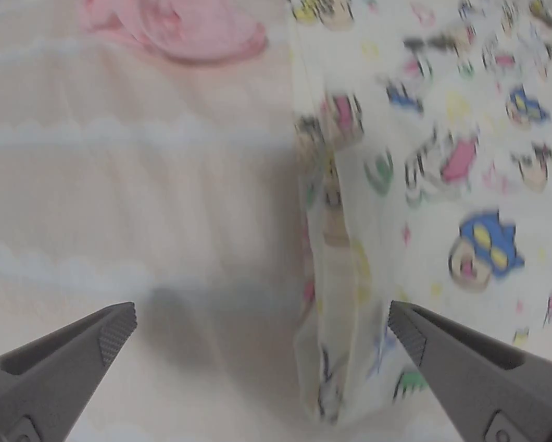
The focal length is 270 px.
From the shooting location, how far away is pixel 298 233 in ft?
0.42

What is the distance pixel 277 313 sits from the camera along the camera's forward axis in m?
0.12

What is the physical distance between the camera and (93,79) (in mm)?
135

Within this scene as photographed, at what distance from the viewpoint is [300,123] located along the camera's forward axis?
0.14 m

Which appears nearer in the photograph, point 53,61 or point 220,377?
point 220,377

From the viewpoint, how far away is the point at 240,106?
14.0 cm

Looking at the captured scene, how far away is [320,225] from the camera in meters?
0.12

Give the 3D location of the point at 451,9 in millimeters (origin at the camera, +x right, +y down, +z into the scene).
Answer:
(155, -172, 162)

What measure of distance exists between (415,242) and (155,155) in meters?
0.14

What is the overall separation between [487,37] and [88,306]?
0.34m

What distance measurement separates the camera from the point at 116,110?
5.22 inches

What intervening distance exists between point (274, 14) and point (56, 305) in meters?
0.22

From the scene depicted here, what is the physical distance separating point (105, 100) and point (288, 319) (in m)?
0.16

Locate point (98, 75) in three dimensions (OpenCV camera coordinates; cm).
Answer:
(-11.4, -9.0, 13.5)

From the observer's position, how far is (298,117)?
138 mm

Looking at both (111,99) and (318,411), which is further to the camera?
(111,99)

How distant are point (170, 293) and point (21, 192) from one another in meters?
0.11

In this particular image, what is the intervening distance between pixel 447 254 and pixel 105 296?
0.16 meters

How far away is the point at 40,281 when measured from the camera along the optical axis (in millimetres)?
111

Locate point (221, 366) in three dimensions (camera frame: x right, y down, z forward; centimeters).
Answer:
(-2.4, 6.5, 11.4)

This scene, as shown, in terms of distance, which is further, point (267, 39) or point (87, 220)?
point (267, 39)
